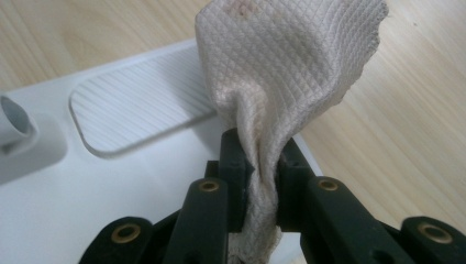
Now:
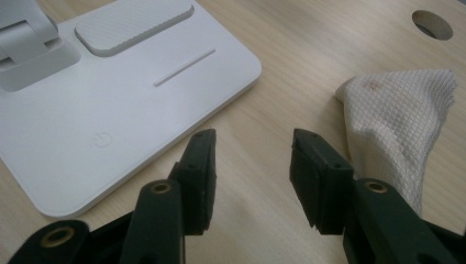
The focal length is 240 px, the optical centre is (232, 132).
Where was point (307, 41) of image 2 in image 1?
[398, 136]
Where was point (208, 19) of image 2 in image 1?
hidden
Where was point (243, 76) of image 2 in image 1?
hidden
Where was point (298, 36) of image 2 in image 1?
[387, 127]
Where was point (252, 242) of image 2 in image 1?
out of view
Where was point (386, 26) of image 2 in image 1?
out of view
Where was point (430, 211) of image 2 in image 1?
out of view
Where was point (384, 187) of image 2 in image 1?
on the gripper
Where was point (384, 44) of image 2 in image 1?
out of view
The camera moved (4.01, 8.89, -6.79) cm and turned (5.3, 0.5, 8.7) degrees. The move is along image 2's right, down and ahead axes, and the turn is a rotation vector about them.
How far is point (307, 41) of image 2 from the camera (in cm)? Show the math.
Match in image 1: (398, 136)
Lens distortion: small
Corrected for the turn = (398, 136) rotated by (-5.3, -0.5, -8.7) degrees = (395, 133)
Shift in y = 133 - 41 = 92 px
Pixels from centre = 133 - 132 = 1 px
Depth = (focal length · move down - pixels from centre · move ahead) / shift = (240 · 8.89 - 1 · (-6.79)) / 92 = (2133.6 - (-6.79)) / 92 = 2140.39 / 92 = 23.3 cm
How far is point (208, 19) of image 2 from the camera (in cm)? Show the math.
Match in image 1: hidden, so can't triangulate
Depth ≈ 20.1 cm
